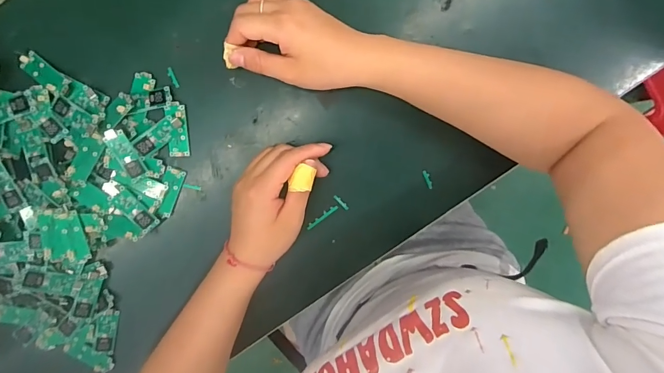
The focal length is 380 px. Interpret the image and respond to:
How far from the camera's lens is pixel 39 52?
355 millimetres

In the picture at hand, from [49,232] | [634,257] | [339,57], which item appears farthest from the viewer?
[49,232]

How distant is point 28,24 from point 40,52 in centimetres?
2.7

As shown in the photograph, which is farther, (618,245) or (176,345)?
(176,345)

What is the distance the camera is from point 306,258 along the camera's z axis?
0.396m

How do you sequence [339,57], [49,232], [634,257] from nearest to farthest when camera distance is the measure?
1. [634,257]
2. [339,57]
3. [49,232]

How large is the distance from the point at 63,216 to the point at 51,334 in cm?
14.0

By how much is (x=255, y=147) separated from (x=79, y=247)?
189 mm

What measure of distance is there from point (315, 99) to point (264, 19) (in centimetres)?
8.8

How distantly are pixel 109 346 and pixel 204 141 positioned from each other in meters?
0.237

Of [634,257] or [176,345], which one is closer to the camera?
[634,257]

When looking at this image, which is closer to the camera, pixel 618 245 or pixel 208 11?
pixel 618 245

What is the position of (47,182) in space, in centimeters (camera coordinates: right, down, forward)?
(-26.0, -0.3, 35.0)

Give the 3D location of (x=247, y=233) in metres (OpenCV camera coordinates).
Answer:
(-0.072, 0.040, 0.327)

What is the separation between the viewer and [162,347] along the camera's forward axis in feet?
1.208

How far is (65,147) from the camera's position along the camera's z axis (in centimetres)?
36.1

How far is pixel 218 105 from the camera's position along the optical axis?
1.201ft

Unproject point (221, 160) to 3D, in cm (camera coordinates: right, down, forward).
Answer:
(-10.9, -2.6, 37.7)

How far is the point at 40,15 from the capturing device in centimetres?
35.1

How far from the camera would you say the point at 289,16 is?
301 millimetres

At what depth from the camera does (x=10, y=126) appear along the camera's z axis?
0.356 m

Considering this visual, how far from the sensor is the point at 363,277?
1.668 feet

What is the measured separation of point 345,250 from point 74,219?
257mm
